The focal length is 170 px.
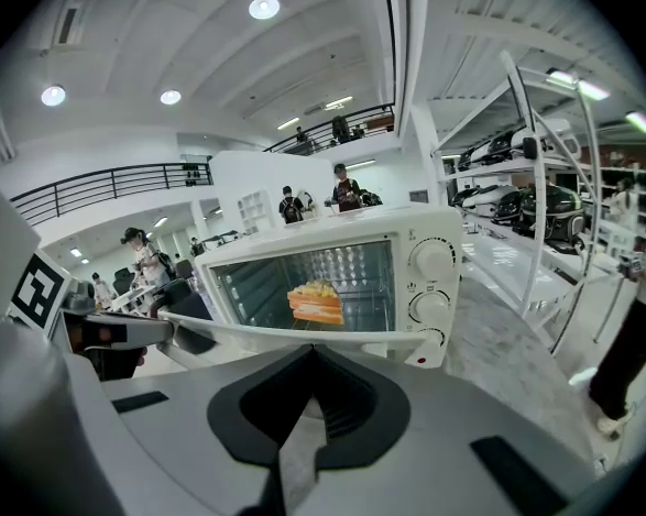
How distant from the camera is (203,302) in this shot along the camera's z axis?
1.373ft

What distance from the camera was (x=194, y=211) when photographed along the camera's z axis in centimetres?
403.1

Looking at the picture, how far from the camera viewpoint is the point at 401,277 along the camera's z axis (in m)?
0.19

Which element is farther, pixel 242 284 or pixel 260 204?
pixel 260 204

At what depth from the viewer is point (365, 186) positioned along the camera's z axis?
4840mm

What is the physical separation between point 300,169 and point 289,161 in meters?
0.35

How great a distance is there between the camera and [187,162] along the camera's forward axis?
3778mm

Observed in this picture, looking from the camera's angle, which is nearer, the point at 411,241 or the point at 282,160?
the point at 411,241

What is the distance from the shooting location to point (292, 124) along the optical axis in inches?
182.03

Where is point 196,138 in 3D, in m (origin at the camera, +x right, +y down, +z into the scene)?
(-3.955, -3.849, 3.765)

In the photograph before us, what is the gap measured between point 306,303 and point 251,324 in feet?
0.56

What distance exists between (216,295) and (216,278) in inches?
1.36

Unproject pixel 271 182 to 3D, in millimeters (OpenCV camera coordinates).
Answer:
(-1248, -1861, 3735)

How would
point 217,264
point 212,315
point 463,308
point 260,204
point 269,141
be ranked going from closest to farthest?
point 217,264, point 463,308, point 212,315, point 260,204, point 269,141

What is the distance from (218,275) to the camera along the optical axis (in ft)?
0.97

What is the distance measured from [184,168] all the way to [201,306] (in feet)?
18.65

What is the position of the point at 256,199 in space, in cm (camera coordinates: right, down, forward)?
(-170.9, -153.0, 400.7)

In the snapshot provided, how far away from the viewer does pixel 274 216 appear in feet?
13.31

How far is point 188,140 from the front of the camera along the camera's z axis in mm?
3616

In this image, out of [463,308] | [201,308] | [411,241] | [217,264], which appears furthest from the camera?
[201,308]

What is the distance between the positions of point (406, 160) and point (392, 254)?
17.706ft

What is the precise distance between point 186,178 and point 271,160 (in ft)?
9.25

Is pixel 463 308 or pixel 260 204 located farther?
pixel 260 204
